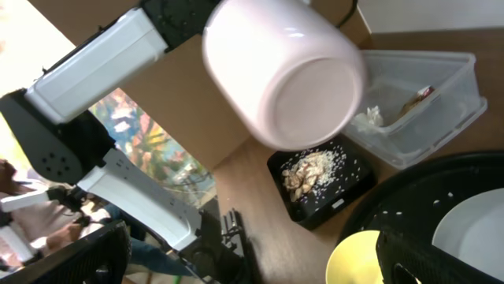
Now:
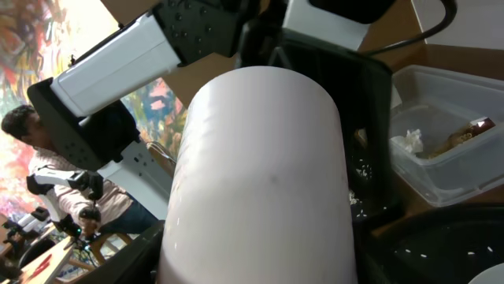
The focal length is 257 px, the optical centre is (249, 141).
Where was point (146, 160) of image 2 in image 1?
[128, 165]
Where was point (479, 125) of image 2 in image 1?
[425, 93]
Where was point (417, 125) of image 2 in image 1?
[375, 103]
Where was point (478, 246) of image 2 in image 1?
[440, 194]
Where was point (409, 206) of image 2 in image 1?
[379, 175]
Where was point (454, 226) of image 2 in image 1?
[420, 182]
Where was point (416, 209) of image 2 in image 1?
[386, 175]
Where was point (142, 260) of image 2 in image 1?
on the gripper
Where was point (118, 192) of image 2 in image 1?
[92, 223]
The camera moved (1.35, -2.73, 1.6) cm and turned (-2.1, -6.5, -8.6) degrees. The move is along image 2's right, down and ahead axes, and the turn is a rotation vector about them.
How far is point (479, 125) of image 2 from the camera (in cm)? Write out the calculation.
In image 1: (425, 93)
Lens distortion: small
With the camera's turn undone = (425, 93) rotated by (2.1, 6.5, 8.6) degrees = (480, 110)
Parallax in y = 110 - 125 = -15 px
Pixels from centre = 110 - 141 = -31 px
Depth = (focal length * move down - pixels from centre * move ahead) / parallax = (257 * (-2.73) - (-31) * 1.6) / (-15) = (-701.61 - (-49.6)) / (-15) = -652.01 / (-15) = 43.5 cm
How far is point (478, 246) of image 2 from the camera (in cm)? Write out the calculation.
In image 1: (440, 194)
Lens distortion: small
With the camera's turn undone = (440, 194) rotated by (2.1, 6.5, 8.6) degrees = (477, 221)
Parallax in y = 221 - 246 = -25 px
Pixels from centre = 221 - 141 = 80 px
Depth = (focal length * move down - pixels from centre * move ahead) / parallax = (257 * (-2.73) - 80 * 1.6) / (-25) = (-701.61 - 128) / (-25) = -829.61 / (-25) = 33.2 cm
